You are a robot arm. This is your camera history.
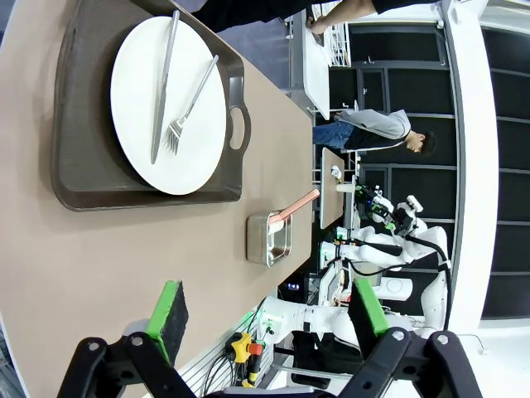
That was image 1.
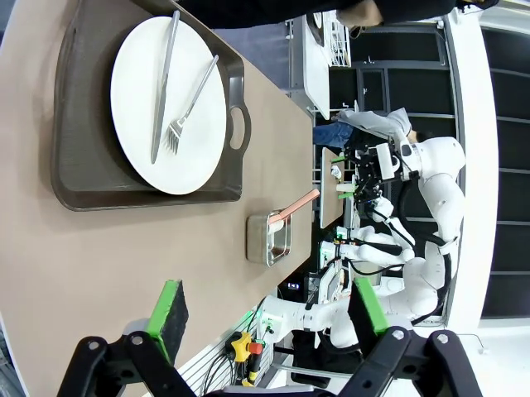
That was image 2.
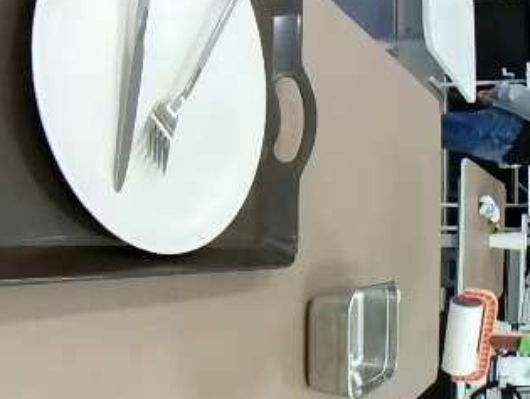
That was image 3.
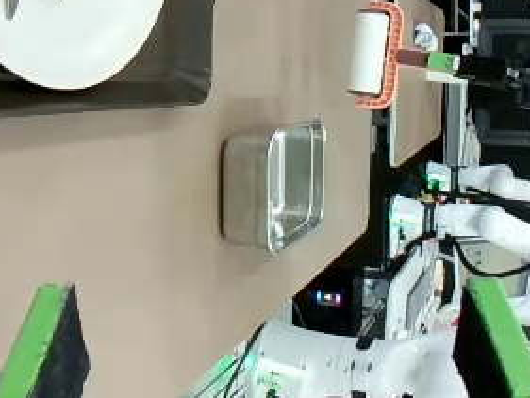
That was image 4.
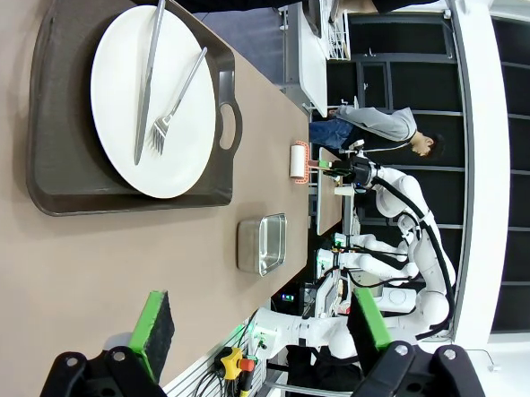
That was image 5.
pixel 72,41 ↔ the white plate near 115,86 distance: 73 mm
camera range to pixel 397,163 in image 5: 4490 mm
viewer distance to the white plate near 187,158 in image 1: 434 mm
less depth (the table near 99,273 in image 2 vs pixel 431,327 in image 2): the table near 99,273 in image 2
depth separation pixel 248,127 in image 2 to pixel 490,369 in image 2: 2254 mm
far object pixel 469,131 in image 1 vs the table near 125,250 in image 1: pixel 469,131 in image 1
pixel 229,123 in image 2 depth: 567 mm
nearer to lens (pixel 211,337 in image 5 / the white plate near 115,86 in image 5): the white plate near 115,86 in image 5
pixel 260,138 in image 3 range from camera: 523 mm
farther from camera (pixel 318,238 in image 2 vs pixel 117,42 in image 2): pixel 318,238 in image 2
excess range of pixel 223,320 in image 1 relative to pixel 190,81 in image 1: 151 mm
